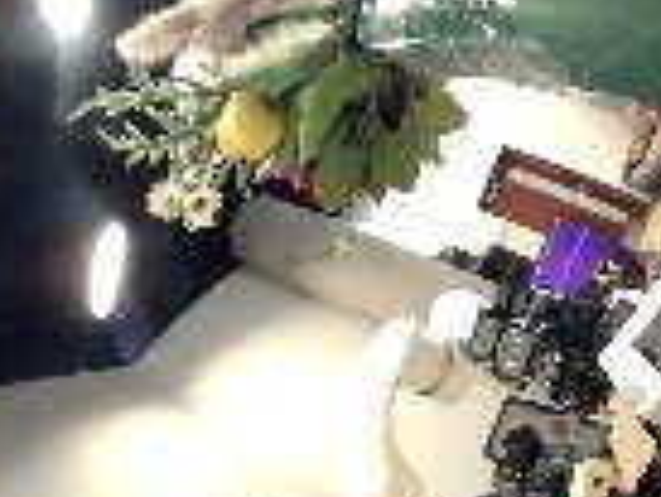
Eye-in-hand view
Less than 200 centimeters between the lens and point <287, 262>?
no
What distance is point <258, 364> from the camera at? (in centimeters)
260.4 centimeters.
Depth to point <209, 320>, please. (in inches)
Close to 117.5 inches.
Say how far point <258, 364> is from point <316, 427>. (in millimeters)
Around 667 millimeters.
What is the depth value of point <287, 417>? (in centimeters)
Maybe 223.5 centimeters.
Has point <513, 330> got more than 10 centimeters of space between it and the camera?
yes
